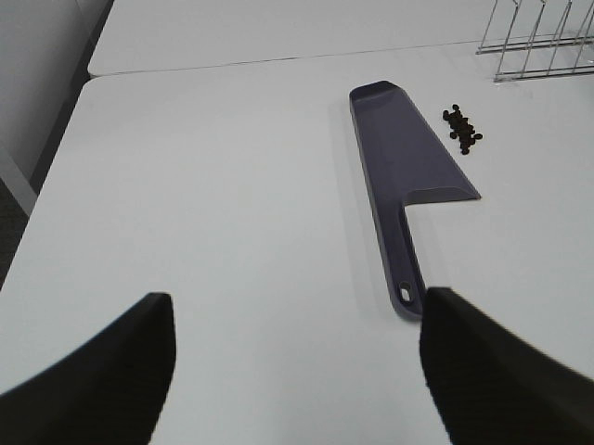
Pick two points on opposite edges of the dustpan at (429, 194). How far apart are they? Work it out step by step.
Actual size ~ 11.1 cm
Edge pixels: (371, 207), (473, 185)
Apparent size = sqrt((473 - 371)**2 + (207 - 185)**2) = 104 px
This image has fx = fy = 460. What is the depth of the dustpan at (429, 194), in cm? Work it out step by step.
Distance = focal length * actual size / apparent size = 460 * 11.1 / 104 = 49.1 cm
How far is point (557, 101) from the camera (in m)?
0.57
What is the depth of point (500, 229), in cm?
44.6
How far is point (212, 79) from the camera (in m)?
0.63
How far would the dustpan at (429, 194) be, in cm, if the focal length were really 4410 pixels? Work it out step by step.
Distance = focal length * actual size / apparent size = 4410 * 11.1 / 104 = 470.7 cm
